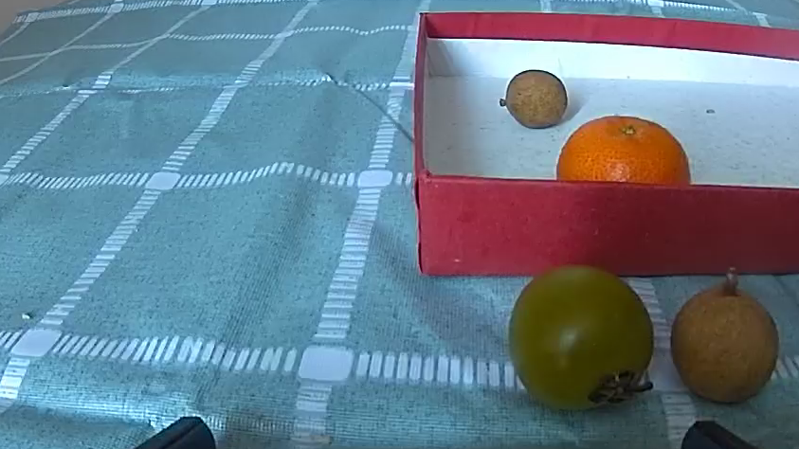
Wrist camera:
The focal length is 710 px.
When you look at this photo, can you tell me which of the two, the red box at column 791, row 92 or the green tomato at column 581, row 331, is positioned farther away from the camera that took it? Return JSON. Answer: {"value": "red box"}
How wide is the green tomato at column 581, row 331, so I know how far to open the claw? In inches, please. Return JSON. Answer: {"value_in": 1.3}
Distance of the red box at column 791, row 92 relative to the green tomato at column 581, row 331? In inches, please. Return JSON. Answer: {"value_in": 11.3}
